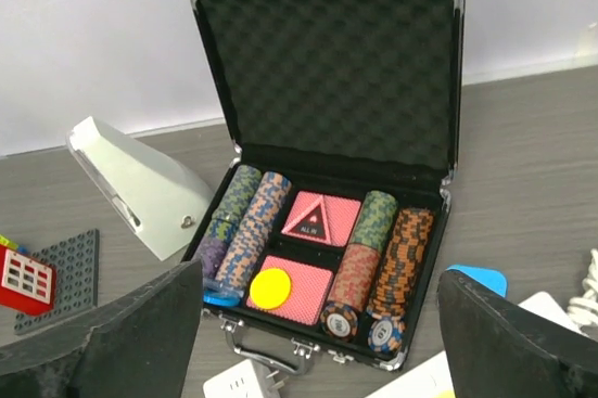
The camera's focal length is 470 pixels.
How broad is the metronome (cm)? No need to be exact. Tell me briefly. Answer: Approximately 9 cm.
What length does the metronome have (cm)? No need to be exact. Tell me briefly. Answer: Around 19 cm long.
Please estimate how far the metronome @ (x=142, y=183) lies from the case @ (x=344, y=69). [cm] No need to be exact. Tell me briefly. Answer: roughly 27 cm
